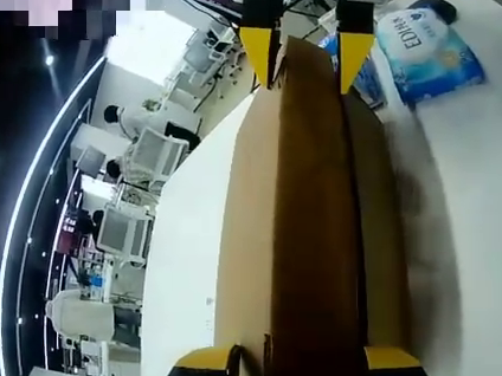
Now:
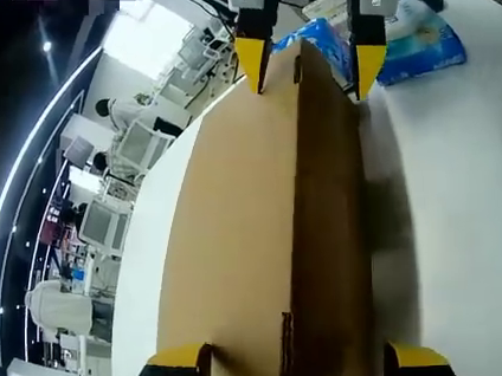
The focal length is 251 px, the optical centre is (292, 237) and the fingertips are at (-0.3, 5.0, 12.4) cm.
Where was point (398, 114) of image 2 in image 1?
[425, 135]
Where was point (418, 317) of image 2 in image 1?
[459, 319]
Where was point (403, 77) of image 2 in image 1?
[425, 98]
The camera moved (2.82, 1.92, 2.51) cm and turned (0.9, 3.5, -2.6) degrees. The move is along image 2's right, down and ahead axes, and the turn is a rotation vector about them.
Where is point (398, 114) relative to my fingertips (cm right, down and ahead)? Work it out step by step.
In image 1: (425, 135)
Lens distortion: too large to triangulate
Estimated depth ≈ 19.7 cm
Right of the camera ≈ 9.8 cm
Down from the camera ≈ -11.4 cm
Offset = (right, down, depth) - fingertips = (9.8, -11.4, 19.7) - (-0.3, 5.0, 12.4) = (10.1, -16.4, 7.3) cm
Between the fingers? no
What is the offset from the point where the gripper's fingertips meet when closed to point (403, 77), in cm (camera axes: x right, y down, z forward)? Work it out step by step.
In image 1: (425, 98)
Lens distortion: too large to triangulate
Estimated depth ≈ 19.3 cm
Right of the camera ≈ 10.9 cm
Down from the camera ≈ -15.8 cm
Offset = (right, down, depth) - fingertips = (10.9, -15.8, 19.3) - (-0.3, 5.0, 12.4) = (11.2, -20.8, 6.9) cm
Between the fingers? no
